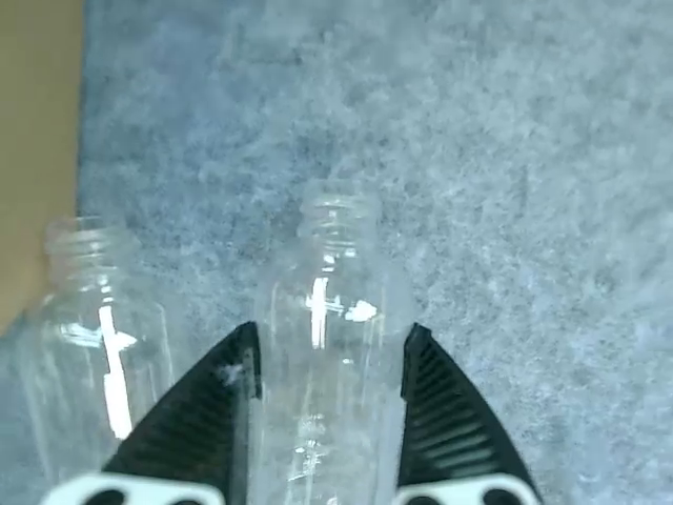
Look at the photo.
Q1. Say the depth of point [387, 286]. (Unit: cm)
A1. approximately 13.7 cm

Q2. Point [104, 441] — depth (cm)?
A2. approximately 14.8 cm

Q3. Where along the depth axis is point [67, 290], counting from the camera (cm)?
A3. approximately 13.3 cm

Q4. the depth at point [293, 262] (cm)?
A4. approximately 13.6 cm

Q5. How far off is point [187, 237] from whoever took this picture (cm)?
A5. approximately 14.0 cm

